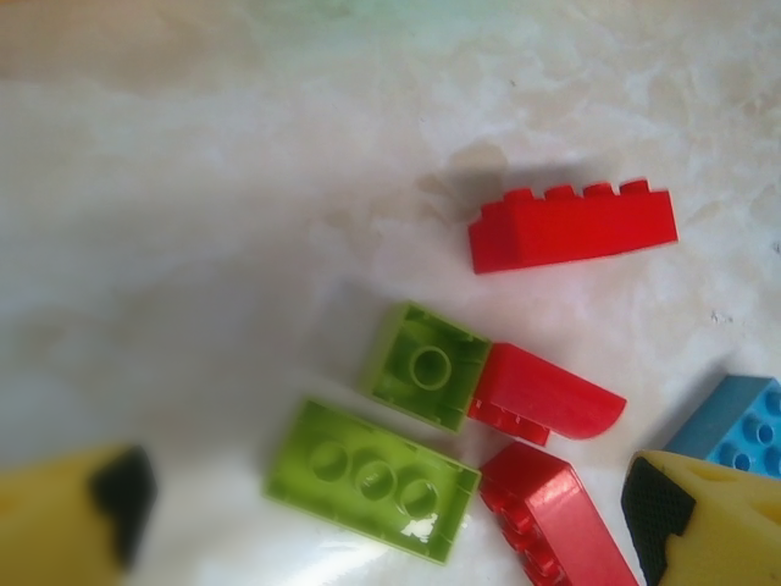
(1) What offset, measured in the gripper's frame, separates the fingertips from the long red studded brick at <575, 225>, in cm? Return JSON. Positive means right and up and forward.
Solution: {"right_cm": 6.1, "up_cm": 2.5, "forward_cm": 8.0}
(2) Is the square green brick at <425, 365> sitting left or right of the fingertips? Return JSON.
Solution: {"result": "right"}
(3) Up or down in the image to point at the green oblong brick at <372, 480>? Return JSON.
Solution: {"result": "down"}
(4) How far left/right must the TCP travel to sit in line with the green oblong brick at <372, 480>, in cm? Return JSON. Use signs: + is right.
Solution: {"right_cm": -0.4}
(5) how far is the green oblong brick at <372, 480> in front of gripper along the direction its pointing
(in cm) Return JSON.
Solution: {"result_cm": 4.2}
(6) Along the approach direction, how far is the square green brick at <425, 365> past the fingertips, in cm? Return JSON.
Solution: {"result_cm": 5.7}
